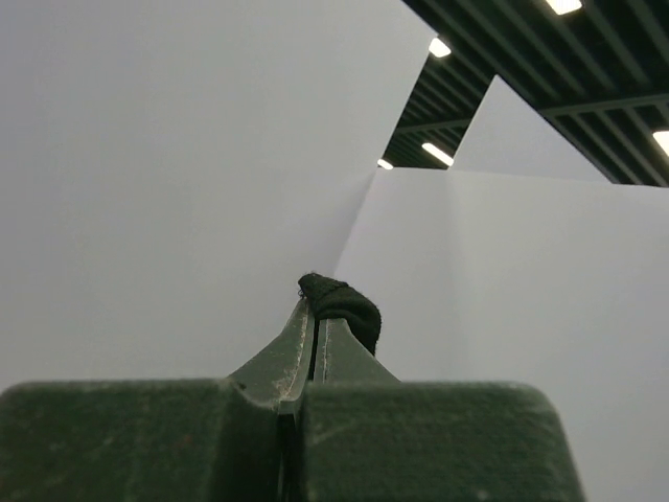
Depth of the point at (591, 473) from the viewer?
The point at (591, 473) sits about 36.8 cm away.
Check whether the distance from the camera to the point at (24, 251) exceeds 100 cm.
no
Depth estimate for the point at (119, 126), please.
Somewhere near 58.4 cm.
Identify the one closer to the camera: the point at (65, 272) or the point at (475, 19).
The point at (65, 272) is closer to the camera.
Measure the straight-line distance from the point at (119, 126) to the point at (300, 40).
~31.3 cm
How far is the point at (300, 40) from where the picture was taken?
Approximately 66.7 cm.
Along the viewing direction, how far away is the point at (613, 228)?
The depth is 44.2 cm.
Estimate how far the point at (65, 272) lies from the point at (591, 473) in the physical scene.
About 68.6 cm, straight-line.
